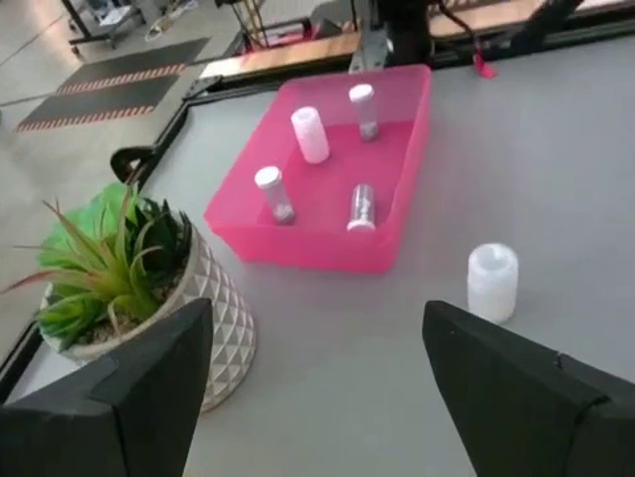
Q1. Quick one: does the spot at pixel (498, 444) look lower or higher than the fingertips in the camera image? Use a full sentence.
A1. The spot at pixel (498, 444) is lower in the camera image.

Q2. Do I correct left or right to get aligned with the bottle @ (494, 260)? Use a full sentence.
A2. From the hand's current position, the bottle @ (494, 260) is to the right.

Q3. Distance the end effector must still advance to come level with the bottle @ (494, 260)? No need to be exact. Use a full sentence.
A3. To be level with the bottle @ (494, 260), the gripper must still advance 172 mm.

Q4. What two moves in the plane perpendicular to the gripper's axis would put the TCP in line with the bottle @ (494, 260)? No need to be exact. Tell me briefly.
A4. You'd move 134 mm to the right and 55 mm down.

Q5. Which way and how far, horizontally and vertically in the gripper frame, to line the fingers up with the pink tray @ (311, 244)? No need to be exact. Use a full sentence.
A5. It's 15 mm to the right and 75 mm down in the gripper's frame.

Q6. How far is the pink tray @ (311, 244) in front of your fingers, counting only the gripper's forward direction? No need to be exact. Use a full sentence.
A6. The approach-axis offset between the TCP and the pink tray is 258 mm.

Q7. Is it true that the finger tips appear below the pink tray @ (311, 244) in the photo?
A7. Yes.

